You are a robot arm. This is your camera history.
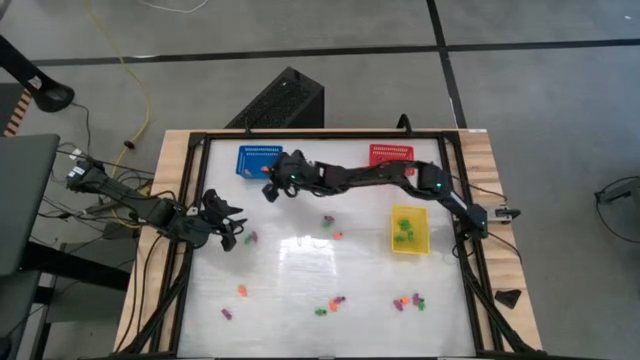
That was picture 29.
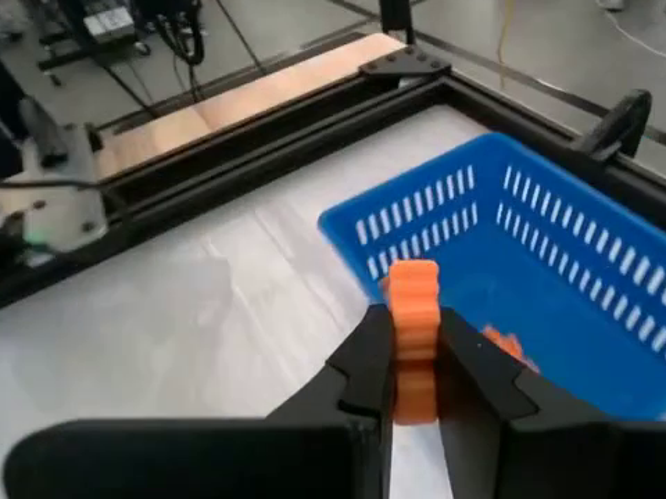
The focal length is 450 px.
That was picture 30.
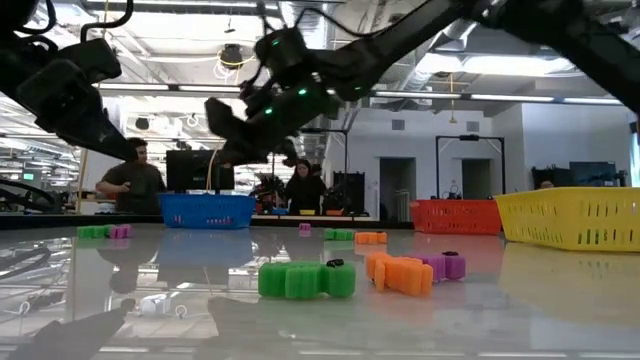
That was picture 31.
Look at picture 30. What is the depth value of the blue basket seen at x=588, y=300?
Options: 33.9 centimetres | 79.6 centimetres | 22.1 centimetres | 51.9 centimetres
22.1 centimetres

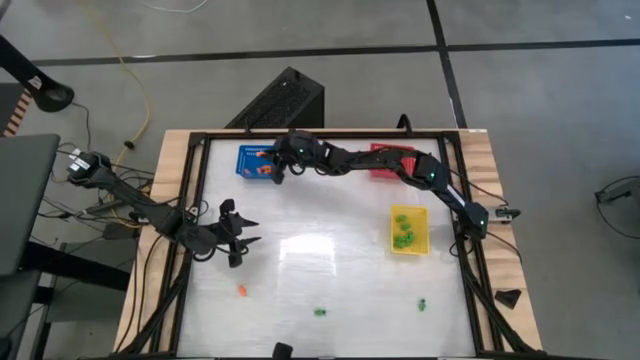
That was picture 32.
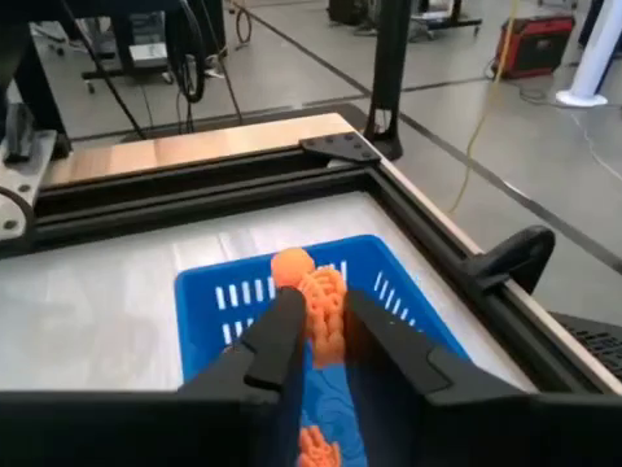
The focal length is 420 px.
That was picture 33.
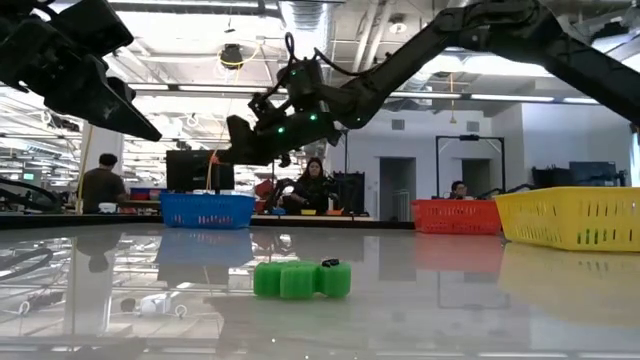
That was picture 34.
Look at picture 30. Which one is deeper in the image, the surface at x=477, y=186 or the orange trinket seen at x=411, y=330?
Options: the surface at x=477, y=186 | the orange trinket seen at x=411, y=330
the surface at x=477, y=186

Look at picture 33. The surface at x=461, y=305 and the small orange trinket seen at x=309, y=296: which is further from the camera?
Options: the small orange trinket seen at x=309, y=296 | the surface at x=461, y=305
the surface at x=461, y=305

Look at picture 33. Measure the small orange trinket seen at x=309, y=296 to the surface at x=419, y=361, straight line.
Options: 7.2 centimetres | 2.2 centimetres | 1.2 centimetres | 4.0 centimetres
4.0 centimetres

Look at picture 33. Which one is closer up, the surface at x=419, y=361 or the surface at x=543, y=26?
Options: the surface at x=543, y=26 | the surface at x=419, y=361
the surface at x=419, y=361

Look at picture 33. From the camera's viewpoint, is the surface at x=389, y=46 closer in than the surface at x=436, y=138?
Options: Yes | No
Yes

